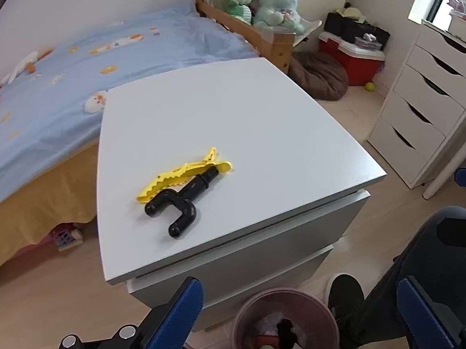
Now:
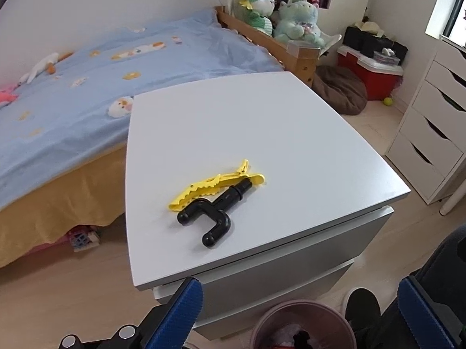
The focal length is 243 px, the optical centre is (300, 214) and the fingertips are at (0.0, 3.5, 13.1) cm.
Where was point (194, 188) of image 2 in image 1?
[161, 179]
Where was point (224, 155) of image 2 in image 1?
[194, 143]
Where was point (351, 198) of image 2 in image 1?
[326, 182]
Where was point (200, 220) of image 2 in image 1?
[167, 210]
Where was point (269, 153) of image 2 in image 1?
[238, 140]
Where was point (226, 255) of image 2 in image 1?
[194, 244]
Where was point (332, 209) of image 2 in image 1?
[303, 194]
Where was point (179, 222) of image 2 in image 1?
[147, 214]
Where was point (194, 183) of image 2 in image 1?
[162, 174]
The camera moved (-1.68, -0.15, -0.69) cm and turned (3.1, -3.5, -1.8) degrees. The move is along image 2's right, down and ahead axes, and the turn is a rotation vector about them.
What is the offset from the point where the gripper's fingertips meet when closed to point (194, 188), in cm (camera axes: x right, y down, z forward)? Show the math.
In image 1: (161, 179)
Lens distortion: too large to triangulate
Estimated depth ≈ 23.2 cm
Right of the camera ≈ -10.9 cm
Down from the camera ≈ -2.6 cm
Offset = (right, down, depth) - fingertips = (-10.9, -2.6, 23.2) - (0.0, 3.5, 13.1) = (-10.9, -6.1, 10.1) cm
If I closed now, would that point be between the fingertips? no
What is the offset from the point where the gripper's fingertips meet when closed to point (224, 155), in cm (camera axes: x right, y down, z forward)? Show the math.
In image 1: (194, 143)
Lens distortion: too large to triangulate
Estimated depth ≈ 28.5 cm
Right of the camera ≈ -9.5 cm
Down from the camera ≈ -7.3 cm
Offset = (right, down, depth) - fingertips = (-9.5, -7.3, 28.5) - (0.0, 3.5, 13.1) = (-9.5, -10.8, 15.4) cm
If I closed now, would that point be between the fingertips? no
